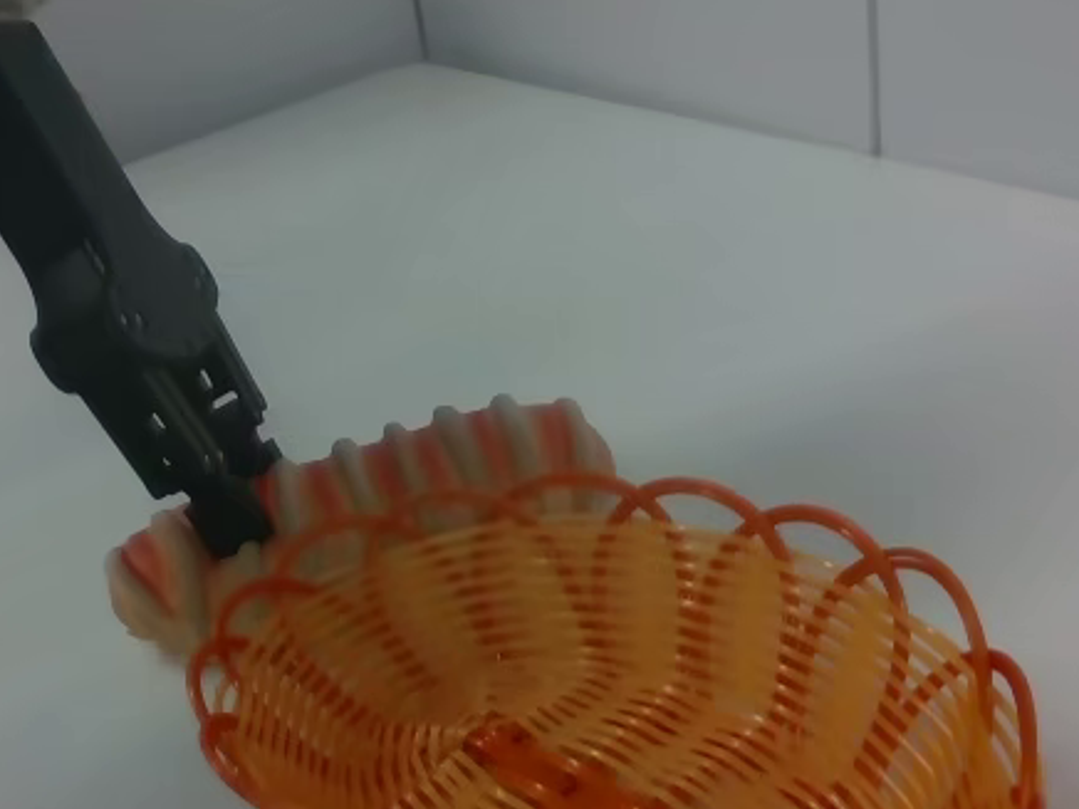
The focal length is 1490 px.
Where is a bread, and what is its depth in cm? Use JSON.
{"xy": [431, 453], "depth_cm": 42.2}
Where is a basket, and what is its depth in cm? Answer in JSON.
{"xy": [627, 775], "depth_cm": 33.8}
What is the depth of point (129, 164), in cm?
93.3
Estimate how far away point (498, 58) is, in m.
0.900
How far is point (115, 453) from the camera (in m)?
0.569
